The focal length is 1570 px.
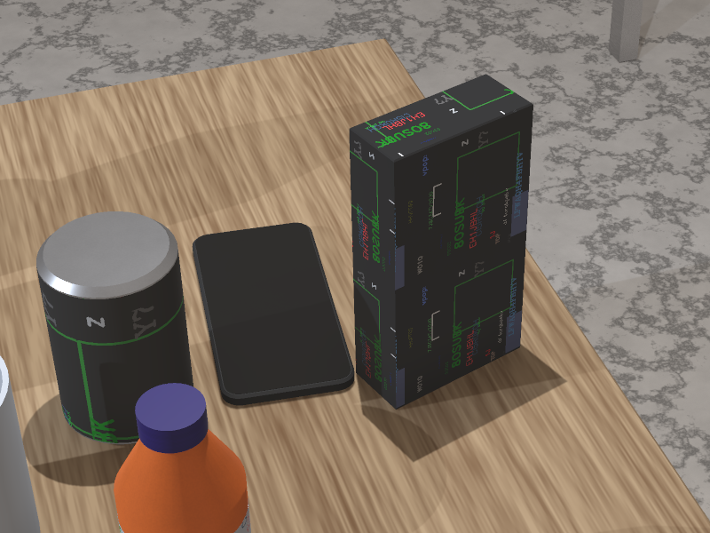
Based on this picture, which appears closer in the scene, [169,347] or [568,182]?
[169,347]

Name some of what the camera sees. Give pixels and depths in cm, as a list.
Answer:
- phone (271,314): 93.8 cm
- bottle (179,470): 66.9 cm

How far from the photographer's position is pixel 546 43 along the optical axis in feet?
8.554

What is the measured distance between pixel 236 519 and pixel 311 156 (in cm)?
44.1

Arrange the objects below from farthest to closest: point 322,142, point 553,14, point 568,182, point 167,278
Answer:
point 553,14 > point 568,182 > point 322,142 > point 167,278

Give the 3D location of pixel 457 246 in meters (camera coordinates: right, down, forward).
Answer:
(0.055, -0.011, 0.841)

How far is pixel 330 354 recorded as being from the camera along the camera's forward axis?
908mm

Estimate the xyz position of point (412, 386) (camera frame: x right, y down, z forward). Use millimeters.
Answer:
(32, 67, 879)

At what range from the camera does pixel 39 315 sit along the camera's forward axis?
3.134 ft

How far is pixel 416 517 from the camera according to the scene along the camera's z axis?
2.678 feet

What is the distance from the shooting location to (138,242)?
0.827 meters

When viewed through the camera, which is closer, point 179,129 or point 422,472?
point 422,472

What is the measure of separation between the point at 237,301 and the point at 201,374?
60 mm

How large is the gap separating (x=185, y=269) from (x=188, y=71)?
1611 millimetres

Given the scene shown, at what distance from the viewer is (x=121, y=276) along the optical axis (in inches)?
31.64

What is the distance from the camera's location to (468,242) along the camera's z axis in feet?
2.772

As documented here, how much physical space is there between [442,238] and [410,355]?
7.4cm

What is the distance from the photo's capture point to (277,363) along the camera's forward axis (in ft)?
2.961
